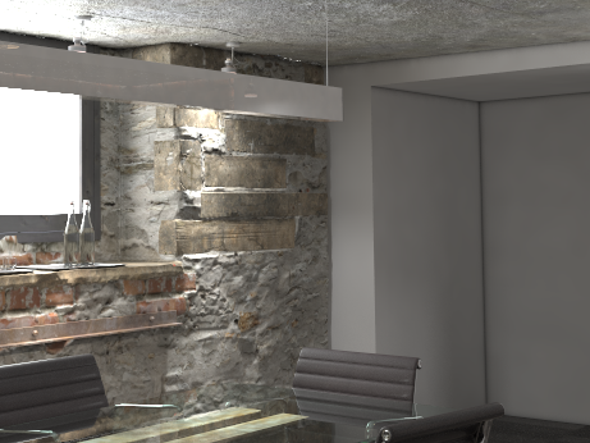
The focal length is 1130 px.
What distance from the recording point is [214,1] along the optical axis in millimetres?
4428

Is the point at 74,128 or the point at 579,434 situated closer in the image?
the point at 74,128

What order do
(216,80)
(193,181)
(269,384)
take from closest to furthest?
(216,80) < (193,181) < (269,384)

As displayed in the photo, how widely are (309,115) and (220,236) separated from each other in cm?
216

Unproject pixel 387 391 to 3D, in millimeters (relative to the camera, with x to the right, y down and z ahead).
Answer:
(300, 559, 3874)

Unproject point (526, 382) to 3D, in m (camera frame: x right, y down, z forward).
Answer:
(1.44, 1.00, 7.44)

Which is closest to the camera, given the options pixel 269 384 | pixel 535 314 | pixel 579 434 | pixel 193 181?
pixel 193 181

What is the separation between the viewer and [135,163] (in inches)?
223

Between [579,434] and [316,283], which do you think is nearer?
[316,283]

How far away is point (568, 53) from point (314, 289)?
1877 millimetres

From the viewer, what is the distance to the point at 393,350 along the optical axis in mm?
6626

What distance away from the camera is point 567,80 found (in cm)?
645

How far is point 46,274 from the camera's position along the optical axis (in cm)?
476

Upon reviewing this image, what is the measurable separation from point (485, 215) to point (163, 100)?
15.6 ft

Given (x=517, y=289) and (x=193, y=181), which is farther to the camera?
(x=517, y=289)

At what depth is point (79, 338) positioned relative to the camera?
493 cm

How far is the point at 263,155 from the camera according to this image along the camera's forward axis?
19.9 feet

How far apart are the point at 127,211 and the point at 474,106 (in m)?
2.81

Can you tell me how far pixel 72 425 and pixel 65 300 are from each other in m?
1.61

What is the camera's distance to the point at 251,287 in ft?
19.6

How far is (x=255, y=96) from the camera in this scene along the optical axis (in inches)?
136

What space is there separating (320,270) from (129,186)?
1.36m

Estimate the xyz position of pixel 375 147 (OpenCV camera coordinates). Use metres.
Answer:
(0.45, -0.42, 6.48)
